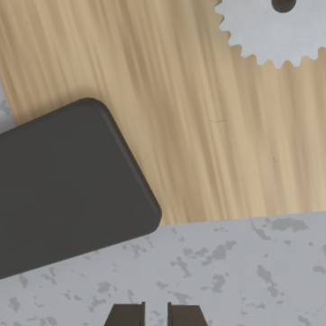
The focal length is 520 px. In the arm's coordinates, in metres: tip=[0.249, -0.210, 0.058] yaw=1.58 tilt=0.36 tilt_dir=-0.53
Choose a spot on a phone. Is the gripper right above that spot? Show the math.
Phone: at (21, 200)
Going straight down, the gripper lands at: (212, 122)
Error right in the picture ≈ -0.091 m
Error up in the picture ≈ -0.047 m
Picture right, in the arm's axes = (cos(yaw), sin(yaw)) = (cos(1.58), sin(1.58)) = (-0.009, 1.000)
Picture up, in the arm's axes = (-sin(yaw), cos(yaw)) = (-1.000, -0.009)
Move = error right * picture right + error up * picture up = -0.091 * (-0.009, 1.000) + (-0.047) * (-1.000, -0.009) = (0.048, -0.091) m
Target = tip + move = (0.249, -0.210) + (0.048, -0.091) = (0.297, -0.301) m
Distance to move = sqrt(0.048^2 + (-0.091)^2) = 0.103 m
Lined up (within 0.02 m)? 0.103 >= 0.02, so no
